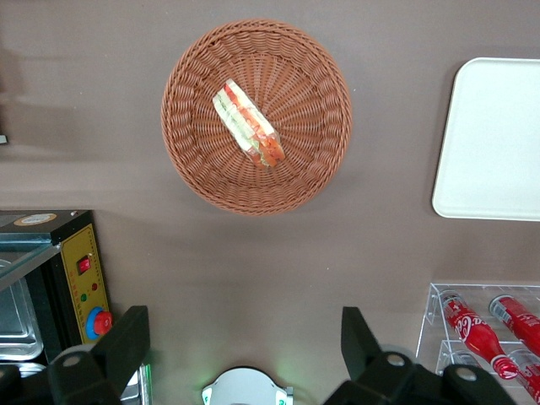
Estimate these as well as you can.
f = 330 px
Based on the hand-eye camera, up or down to aim at the basket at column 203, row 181? Use a full sentence.
Answer: Judging by the wrist camera, the tool tip reaches alignment with the basket by moving up.
Shift needed to aim at the sandwich, excluding any forward motion in cm? Use a full sentence.
Answer: Lining the jaws up with the sandwich requires a translation of 2.1 centimetres left and 11.9 centimetres up.
I'm aiming for the basket: left or right from here? Use a full sentence.
Answer: In this image, the basket sits on the gripper's left.
